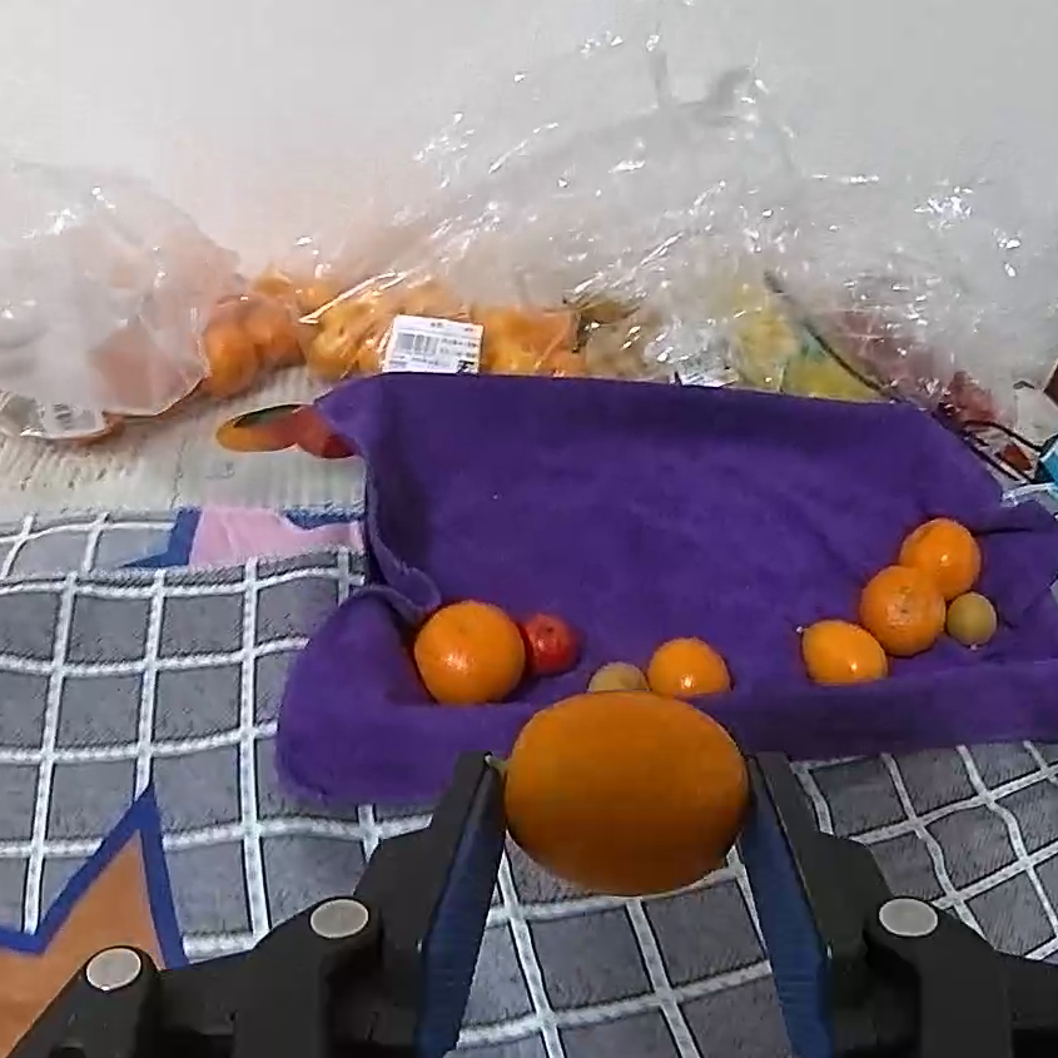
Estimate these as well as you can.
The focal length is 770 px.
Input: Estimate how far from the lens the orange at pixel (622, 794) is.
Output: It's 10.3 cm away.
Input: Which of the two, the purple towel at pixel (636, 512) or the small red fruit at pixel (554, 642), is further from the camera?
Output: I'd go with the purple towel.
Input: What width must the gripper clear to close on the orange at pixel (622, 794)?
Output: Maybe 3.5 cm.
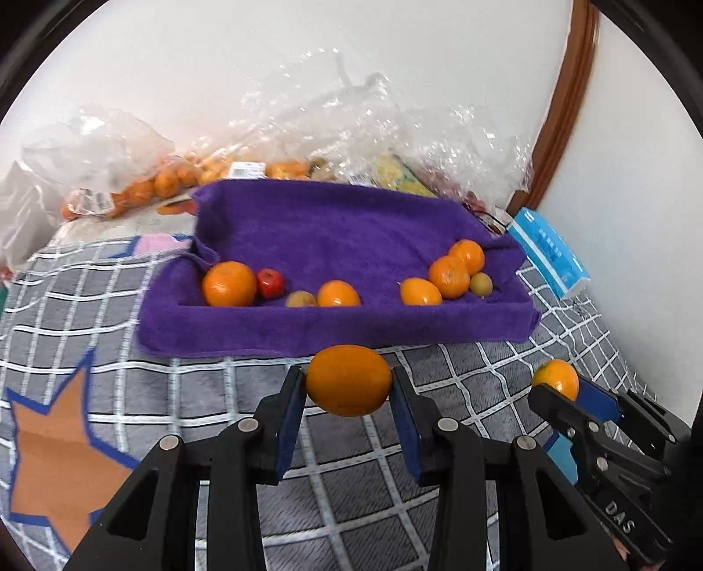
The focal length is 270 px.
Input: Estimate how far from the lens the purple towel at pixel (318, 233) is.
Output: It's 28.6 cm away.
Input: Which of the two, the small red fruit at pixel (269, 280) or the orange at pixel (347, 379), is further from the camera?
Output: I'd go with the small red fruit.
